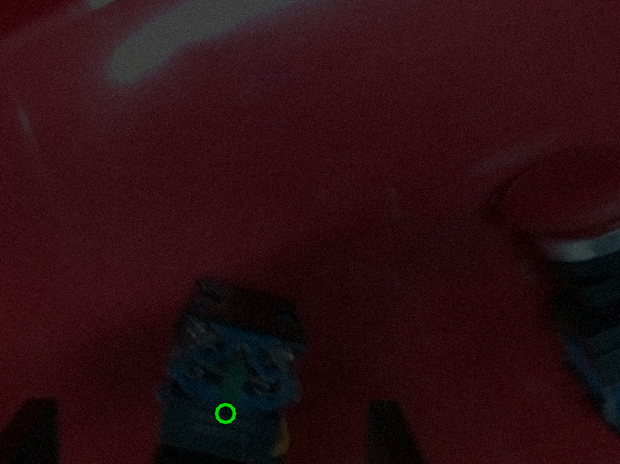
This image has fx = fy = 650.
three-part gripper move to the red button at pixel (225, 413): 0.003 m right, 0.004 m up, 0.002 m back
